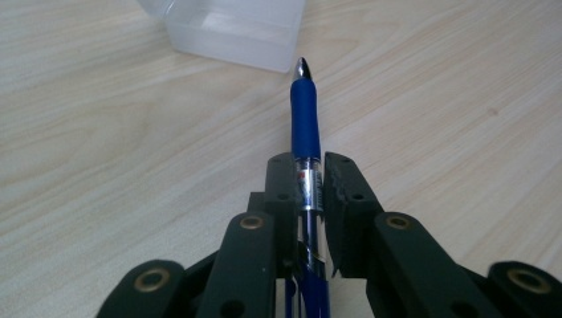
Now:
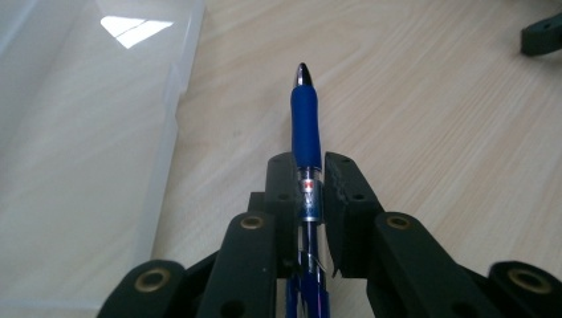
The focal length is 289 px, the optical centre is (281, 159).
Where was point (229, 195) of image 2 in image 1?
[372, 73]
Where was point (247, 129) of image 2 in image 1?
[381, 39]
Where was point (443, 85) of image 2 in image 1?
[528, 37]
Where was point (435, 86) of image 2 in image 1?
[522, 37]
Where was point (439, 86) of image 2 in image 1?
[525, 38]
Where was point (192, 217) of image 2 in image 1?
[349, 80]
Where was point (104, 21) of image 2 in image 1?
out of view
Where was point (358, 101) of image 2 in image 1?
[461, 36]
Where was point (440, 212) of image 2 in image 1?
[522, 112]
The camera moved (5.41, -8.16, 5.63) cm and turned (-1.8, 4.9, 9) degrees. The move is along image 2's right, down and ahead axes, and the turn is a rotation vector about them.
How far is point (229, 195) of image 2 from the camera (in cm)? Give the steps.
Match in image 1: (372, 73)
Lens distortion: small
Corrected for the turn = (372, 73) rotated by (1.8, -4.9, -9) degrees = (331, 54)
Shift in y = 54 − 195 = -141 px
Pixels from centre = 54 − 159 = -105 px
Depth = (focal length × move down − pixels from centre × move ahead) ÷ shift = (289 × (-8.16) − (-105) × 5.63) ÷ (-141) = (-2358.24 − (-591.15)) ÷ (-141) = -1767.09 ÷ (-141) = 12.5 cm
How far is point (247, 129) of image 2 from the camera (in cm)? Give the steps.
Match in image 1: (381, 39)
Lens distortion: small
Corrected for the turn = (381, 39) rotated by (1.8, -4.9, -9) degrees = (335, 19)
Shift in y = 19 − 129 = -110 px
Pixels from centre = 19 − 159 = -140 px
Depth = (focal length × move down − pixels from centre × move ahead) ÷ shift = (289 × (-8.16) − (-140) × 5.63) ÷ (-110) = (-2358.24 − (-788.2)) ÷ (-110) = -1570.04 ÷ (-110) = 14.3 cm
